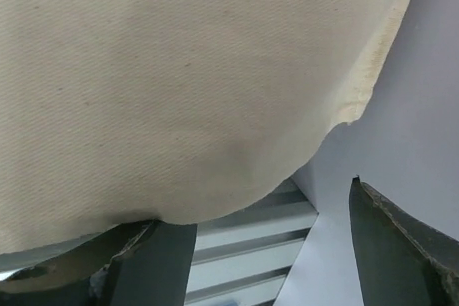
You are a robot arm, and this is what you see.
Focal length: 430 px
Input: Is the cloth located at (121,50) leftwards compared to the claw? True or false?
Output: true
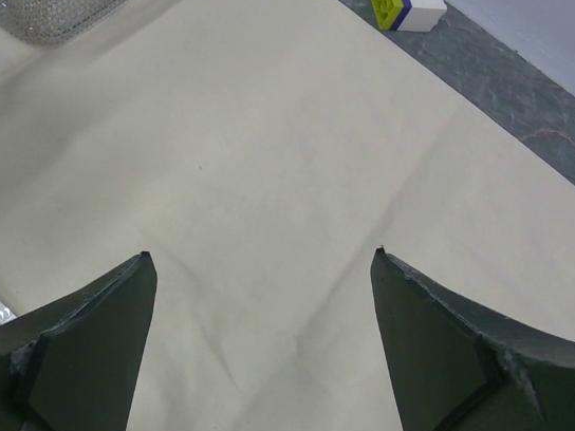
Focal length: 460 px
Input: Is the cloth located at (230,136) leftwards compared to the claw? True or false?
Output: true
